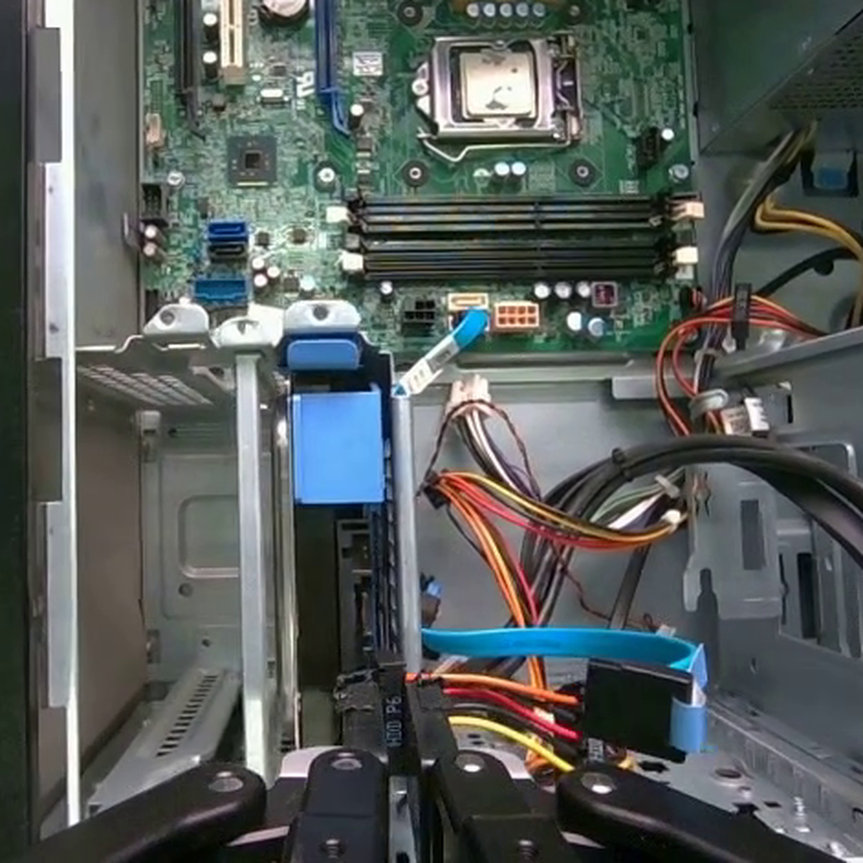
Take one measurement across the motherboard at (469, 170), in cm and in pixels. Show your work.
Real size ~ 24.8 cm
Endpoints: (143, 170), (693, 170)
Size in pixels = 693 - 143 = 550 px
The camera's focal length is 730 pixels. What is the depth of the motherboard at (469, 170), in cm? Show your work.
Distance = focal length * real size / size in pixels = 730 * 24.8 / 550 = 32.9 cm
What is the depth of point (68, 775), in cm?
15.8
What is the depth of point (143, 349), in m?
0.183
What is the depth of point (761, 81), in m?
0.292
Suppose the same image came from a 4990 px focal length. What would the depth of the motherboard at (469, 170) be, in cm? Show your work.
Distance = focal length * real size / size in pixels = 4990 * 24.8 / 550 = 225.0 cm
